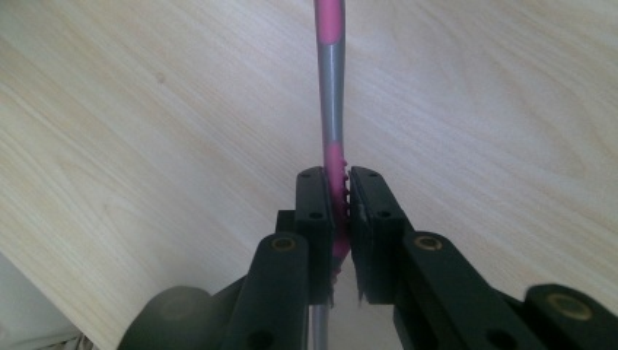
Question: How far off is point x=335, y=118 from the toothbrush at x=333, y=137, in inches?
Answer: Just about 0.2 in.

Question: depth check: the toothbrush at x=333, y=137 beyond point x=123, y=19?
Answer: No.

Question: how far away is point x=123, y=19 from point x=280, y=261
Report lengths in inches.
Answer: About 7.6 in apart.

